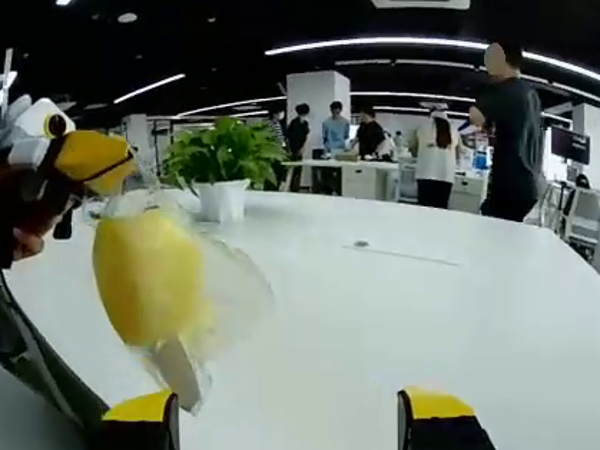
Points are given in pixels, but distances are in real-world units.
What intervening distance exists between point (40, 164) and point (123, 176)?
0.06 meters

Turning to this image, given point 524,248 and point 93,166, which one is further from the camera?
point 524,248

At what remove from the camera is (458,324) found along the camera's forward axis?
368 mm

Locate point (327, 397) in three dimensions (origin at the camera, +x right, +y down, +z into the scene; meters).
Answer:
(0.028, 0.168, 0.260)

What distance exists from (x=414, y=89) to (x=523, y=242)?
6089mm

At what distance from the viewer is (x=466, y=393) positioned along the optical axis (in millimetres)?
245

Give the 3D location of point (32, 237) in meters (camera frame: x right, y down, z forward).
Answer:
(-0.215, 0.001, 0.172)

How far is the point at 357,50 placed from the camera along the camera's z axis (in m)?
4.44

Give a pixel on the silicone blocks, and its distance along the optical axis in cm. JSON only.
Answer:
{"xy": [146, 275], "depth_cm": 12.7}

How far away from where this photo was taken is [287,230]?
2.669 feet

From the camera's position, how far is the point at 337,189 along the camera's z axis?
3.80 m

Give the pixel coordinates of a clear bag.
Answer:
(173, 290)

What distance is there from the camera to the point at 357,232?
78.1 centimetres

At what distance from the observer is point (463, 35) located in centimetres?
293.2

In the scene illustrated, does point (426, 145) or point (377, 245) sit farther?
point (426, 145)

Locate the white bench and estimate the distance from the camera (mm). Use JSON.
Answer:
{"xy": [431, 338], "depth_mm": 342}

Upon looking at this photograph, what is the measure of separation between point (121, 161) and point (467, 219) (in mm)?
1038

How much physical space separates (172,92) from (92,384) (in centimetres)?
620.2

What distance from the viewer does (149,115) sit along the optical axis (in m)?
5.29

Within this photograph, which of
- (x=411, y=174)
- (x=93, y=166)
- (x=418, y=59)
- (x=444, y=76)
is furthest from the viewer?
(x=444, y=76)
